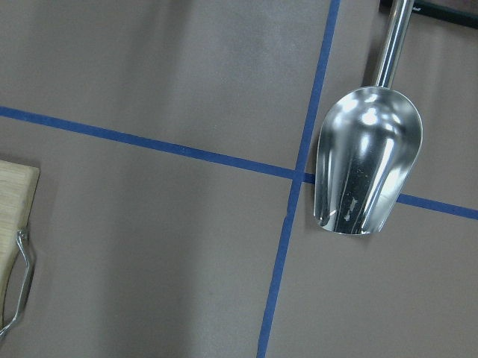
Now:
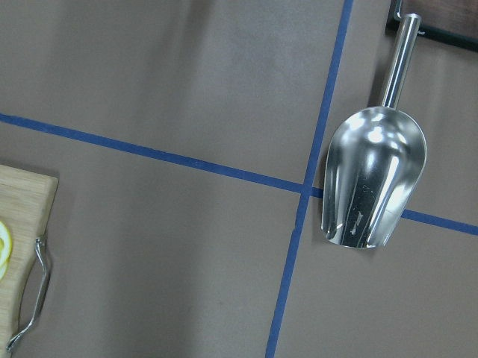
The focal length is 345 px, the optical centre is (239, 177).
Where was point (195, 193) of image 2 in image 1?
[183, 181]
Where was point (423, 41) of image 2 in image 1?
[419, 18]
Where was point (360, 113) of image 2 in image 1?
[353, 94]
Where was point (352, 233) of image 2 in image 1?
[346, 219]
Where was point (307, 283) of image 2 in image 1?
[300, 271]
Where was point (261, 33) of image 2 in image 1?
[249, 12]
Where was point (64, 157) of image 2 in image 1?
[45, 146]
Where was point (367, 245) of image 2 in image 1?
[361, 232]
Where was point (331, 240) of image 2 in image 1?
[324, 227]
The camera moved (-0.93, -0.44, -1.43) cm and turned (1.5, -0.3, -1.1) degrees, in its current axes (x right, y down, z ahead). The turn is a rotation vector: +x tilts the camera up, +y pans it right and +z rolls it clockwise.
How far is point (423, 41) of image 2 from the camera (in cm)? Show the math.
In image 1: (419, 18)
Lens distortion: small
Corrected for the turn = (419, 18) rotated by (-1.5, 0.3, 1.1) degrees = (422, 32)
Disparity in y = 32 - 41 = -9 px, too small to triangulate
Estimated depth ≈ 38.9 cm
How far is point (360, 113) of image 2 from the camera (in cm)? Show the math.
In image 1: (353, 94)
Lens distortion: small
Corrected for the turn = (353, 94) rotated by (-1.5, 0.3, 1.1) degrees = (356, 106)
Disparity in y = 106 - 113 = -7 px, too small to triangulate
Estimated depth ≈ 34.1 cm
